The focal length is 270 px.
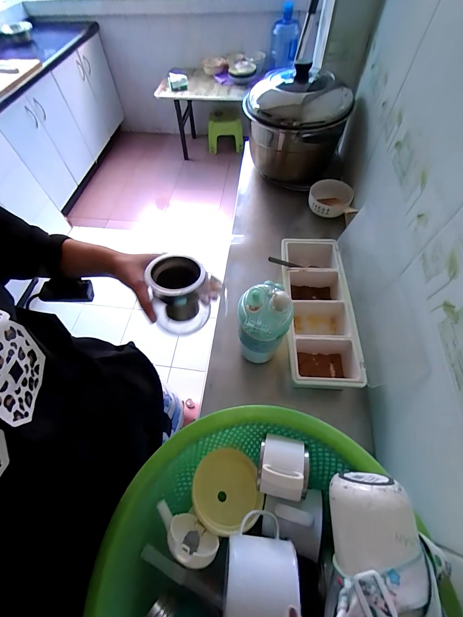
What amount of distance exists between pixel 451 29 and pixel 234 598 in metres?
0.733

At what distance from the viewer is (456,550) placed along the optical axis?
0.893 ft

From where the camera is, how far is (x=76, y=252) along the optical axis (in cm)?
36.2

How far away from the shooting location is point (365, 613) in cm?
22.5

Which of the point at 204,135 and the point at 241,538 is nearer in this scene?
the point at 241,538

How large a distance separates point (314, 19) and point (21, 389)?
104.3 centimetres

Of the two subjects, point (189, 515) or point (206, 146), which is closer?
point (189, 515)

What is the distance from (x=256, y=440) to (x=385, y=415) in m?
0.198

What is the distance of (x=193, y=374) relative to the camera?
1.308 metres

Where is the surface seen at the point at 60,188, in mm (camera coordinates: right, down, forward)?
(-1151, -812, 1739)

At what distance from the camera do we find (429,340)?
1.104 feet

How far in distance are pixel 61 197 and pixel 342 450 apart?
213.0 centimetres

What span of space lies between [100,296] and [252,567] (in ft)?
4.770

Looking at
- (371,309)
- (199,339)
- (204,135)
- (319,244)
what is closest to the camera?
(371,309)

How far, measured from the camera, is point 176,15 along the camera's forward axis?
1.618 metres

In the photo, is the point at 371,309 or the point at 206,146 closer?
the point at 371,309

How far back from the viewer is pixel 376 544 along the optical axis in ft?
0.795

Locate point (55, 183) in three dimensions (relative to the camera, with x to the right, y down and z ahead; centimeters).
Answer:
(-116.6, -83.0, 170.9)

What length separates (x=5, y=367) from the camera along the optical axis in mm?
212

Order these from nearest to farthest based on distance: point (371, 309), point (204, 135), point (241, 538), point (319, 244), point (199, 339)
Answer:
point (241, 538), point (371, 309), point (319, 244), point (199, 339), point (204, 135)

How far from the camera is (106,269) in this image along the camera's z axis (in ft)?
1.214

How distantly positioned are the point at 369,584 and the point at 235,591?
130 mm

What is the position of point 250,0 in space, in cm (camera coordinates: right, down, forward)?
(11.4, -178.9, 148.6)
